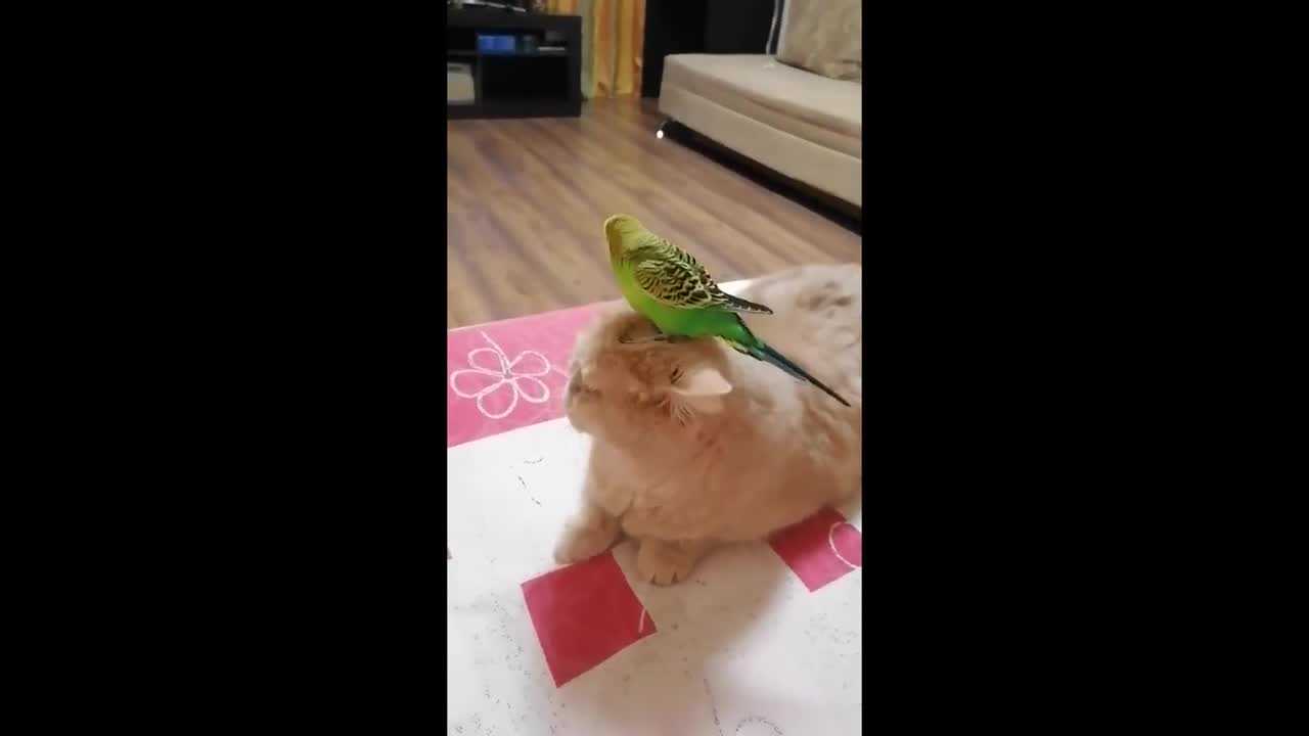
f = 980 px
- the black tv stand at pixel <517, 66> z distance from camera: 13 feet
